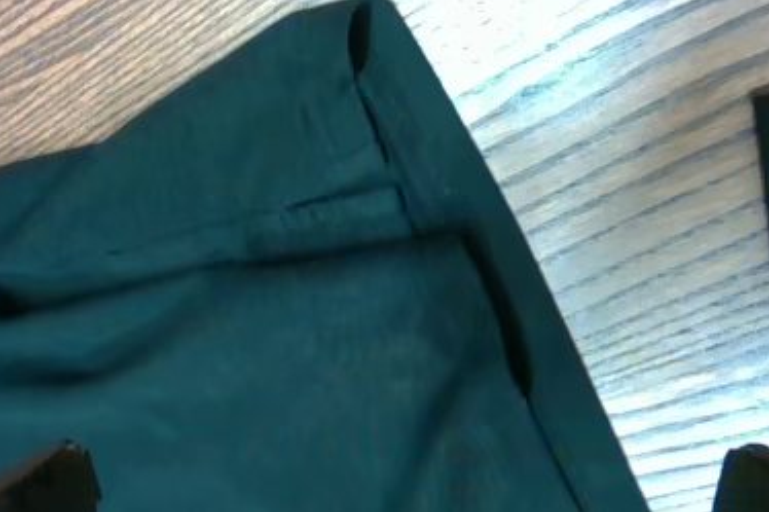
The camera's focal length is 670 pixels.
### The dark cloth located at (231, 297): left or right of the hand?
left

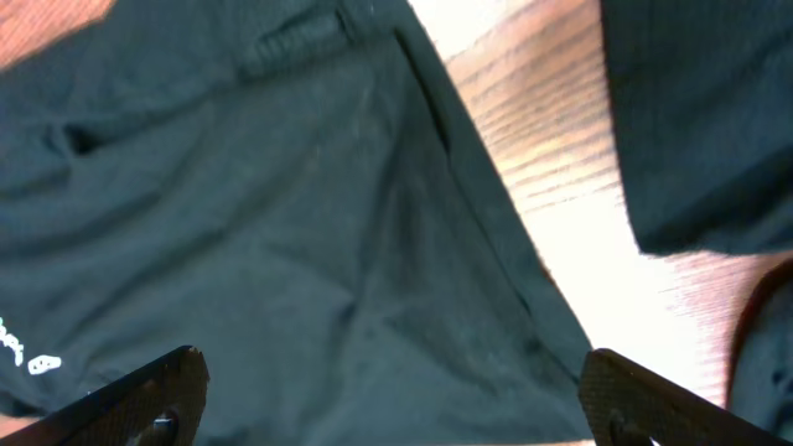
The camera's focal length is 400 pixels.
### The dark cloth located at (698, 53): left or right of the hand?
right

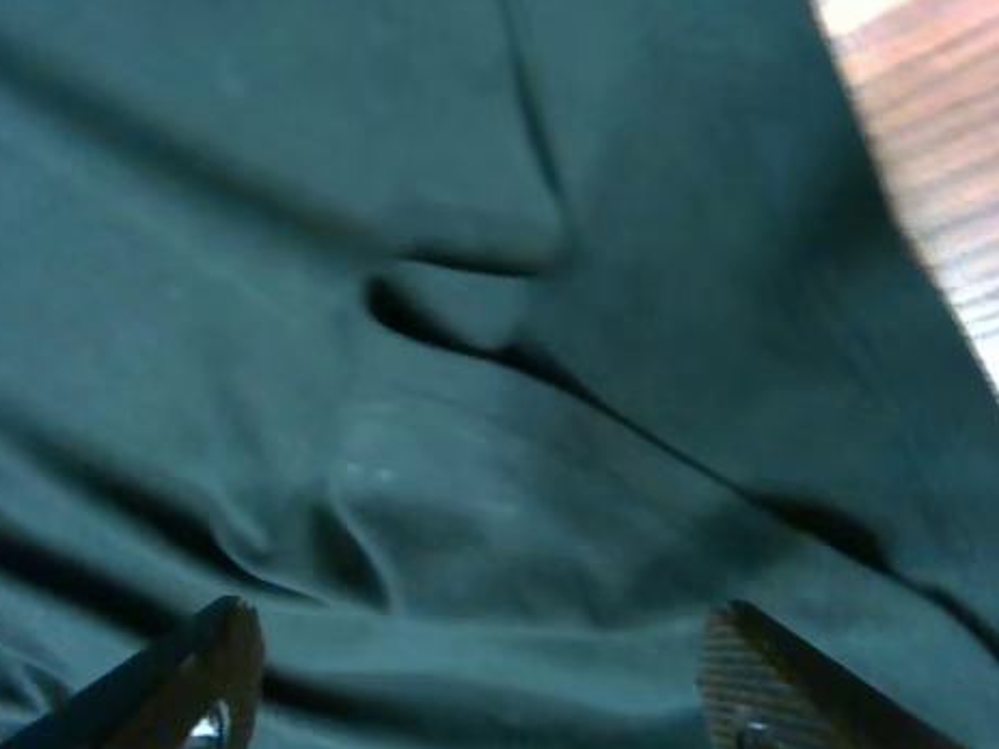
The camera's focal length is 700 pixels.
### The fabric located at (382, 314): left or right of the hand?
left

